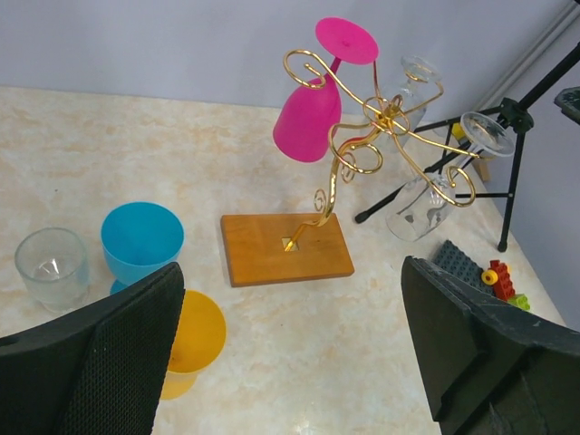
Query: Pixel (142, 99) closer than pixel (308, 295)?
Result: Nope.
Query: Calculate the distance from pixel (455, 20) to pixel (423, 287). [inches]
Result: 33.1
Query: How long would a straight line from pixel (142, 99) to pixel (363, 310) be (inches)?
Result: 22.1
